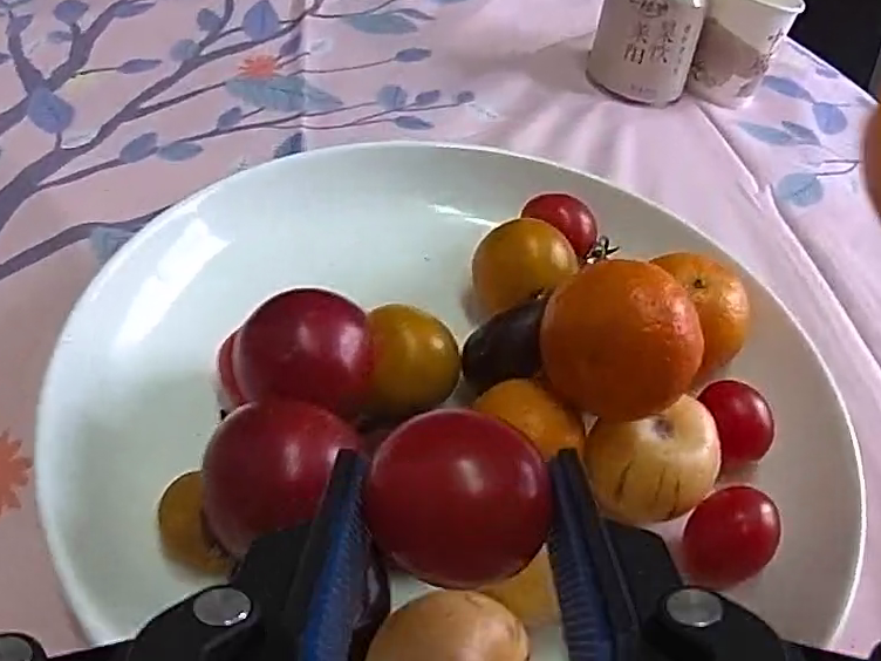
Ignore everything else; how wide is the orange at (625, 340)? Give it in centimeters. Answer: 4 cm
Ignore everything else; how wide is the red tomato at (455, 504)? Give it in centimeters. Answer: 3 cm
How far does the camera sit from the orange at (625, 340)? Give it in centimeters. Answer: 19 cm
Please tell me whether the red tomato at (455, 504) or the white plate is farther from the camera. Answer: the white plate
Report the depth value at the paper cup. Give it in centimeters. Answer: 40 cm
